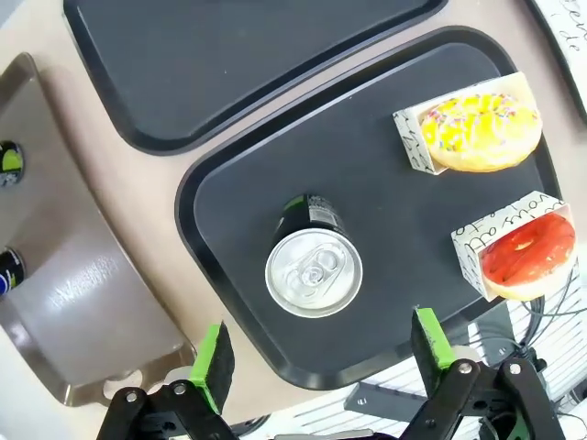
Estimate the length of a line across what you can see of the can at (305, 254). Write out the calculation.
Physical size ≈ 5.0 cm
Endpoints: (273, 245), (362, 272)
Size in the image = √((362 - 273)² + (272 - 245)²) = 93 px
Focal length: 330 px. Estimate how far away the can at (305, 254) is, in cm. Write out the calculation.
Distance from the camera = focal length · physical size / size in the image = 330 · 5.0 / 93 = 17.7 cm
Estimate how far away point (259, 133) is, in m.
0.270
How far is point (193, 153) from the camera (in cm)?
27.9
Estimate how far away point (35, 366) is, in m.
0.337
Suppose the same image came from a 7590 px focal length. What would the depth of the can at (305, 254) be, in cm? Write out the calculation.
Distance from the camera = focal length · physical size / size in the image = 7590 · 5.0 / 93 = 408.1 cm
